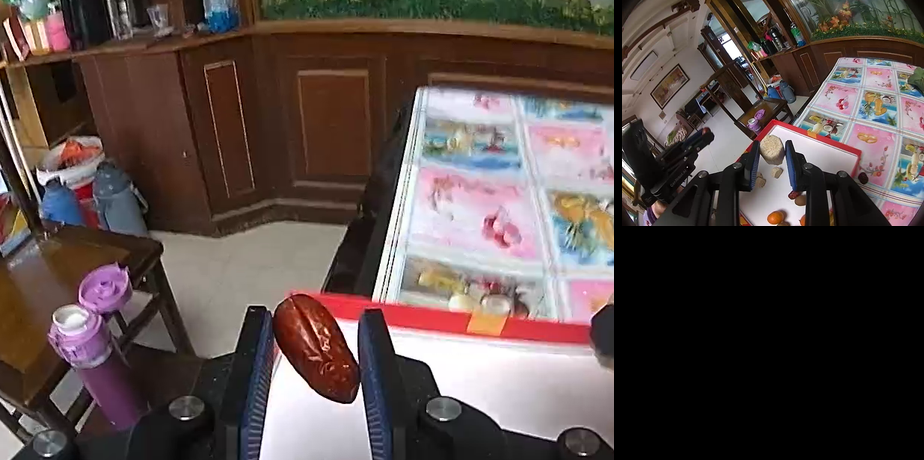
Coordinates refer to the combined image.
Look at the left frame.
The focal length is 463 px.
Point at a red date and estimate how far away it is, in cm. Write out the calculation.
Position in the image: (317, 357)
Endpoints: (291, 365), (344, 336)
Size in the image = sqrt((344 - 291)**2 + (365 - 336)**2) = 60 px
Real size ~ 1.5 cm
Distance = focal length * real size / size in the image = 463 * 1.5 / 60 = 11.6 cm
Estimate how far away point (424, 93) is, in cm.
67.4
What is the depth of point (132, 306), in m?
0.923
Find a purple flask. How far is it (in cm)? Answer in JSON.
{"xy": [97, 361], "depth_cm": 43.5}
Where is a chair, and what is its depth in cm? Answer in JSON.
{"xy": [37, 287], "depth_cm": 76.1}
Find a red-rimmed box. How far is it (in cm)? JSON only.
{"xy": [515, 332], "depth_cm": 28.0}
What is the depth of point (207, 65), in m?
1.369
